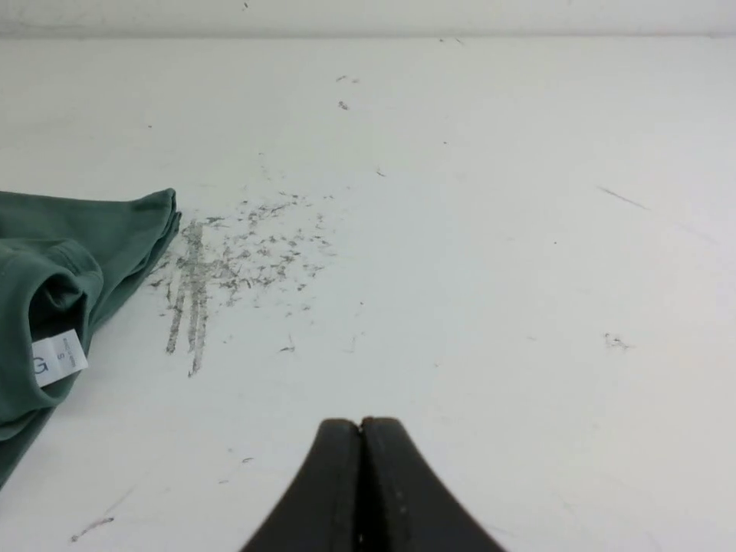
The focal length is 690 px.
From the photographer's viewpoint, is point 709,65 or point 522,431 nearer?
point 522,431

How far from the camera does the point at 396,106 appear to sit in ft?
1.986

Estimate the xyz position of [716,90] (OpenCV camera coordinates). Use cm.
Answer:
(30.1, -16.1, 62.1)

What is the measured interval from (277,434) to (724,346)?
0.222m

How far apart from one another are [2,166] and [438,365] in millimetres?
379

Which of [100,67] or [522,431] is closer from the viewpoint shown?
[522,431]

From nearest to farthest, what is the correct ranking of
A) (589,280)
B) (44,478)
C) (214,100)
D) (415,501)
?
(415,501) < (44,478) < (589,280) < (214,100)

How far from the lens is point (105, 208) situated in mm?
436

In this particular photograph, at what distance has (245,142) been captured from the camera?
0.550 metres

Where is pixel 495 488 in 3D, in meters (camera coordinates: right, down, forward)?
(0.051, 0.085, 0.280)

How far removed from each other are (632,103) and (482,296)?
1.023 feet

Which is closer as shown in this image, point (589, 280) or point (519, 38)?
point (589, 280)

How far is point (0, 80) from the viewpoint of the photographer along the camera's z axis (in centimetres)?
66.4

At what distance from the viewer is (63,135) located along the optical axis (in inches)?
22.09

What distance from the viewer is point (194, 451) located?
0.295m

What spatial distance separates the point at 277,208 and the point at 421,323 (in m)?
0.150

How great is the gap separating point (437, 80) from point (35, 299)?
1.467 ft

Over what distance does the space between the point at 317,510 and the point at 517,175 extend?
0.441 m

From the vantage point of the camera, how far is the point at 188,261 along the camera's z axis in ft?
1.361

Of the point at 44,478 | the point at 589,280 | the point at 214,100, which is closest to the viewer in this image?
the point at 44,478

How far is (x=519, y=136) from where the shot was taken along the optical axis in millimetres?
552

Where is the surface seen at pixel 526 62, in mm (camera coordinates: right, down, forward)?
(153, -208, 690)

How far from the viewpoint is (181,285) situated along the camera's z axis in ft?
1.292
